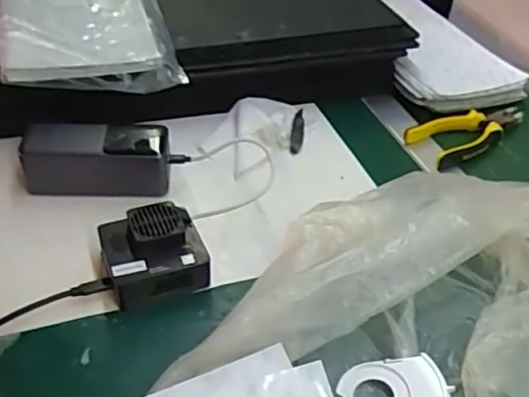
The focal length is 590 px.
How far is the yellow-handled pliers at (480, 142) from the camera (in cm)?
69.0
